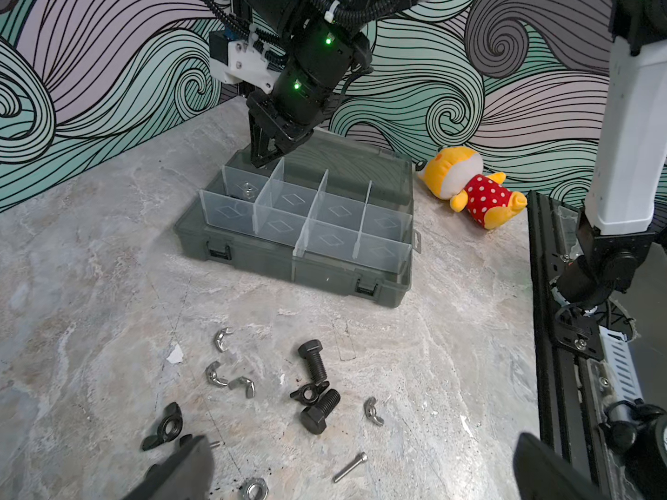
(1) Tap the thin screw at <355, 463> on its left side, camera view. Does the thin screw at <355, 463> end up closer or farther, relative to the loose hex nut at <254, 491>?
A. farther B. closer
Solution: A.
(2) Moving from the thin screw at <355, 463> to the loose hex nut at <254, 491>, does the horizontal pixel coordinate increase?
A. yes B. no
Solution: B.
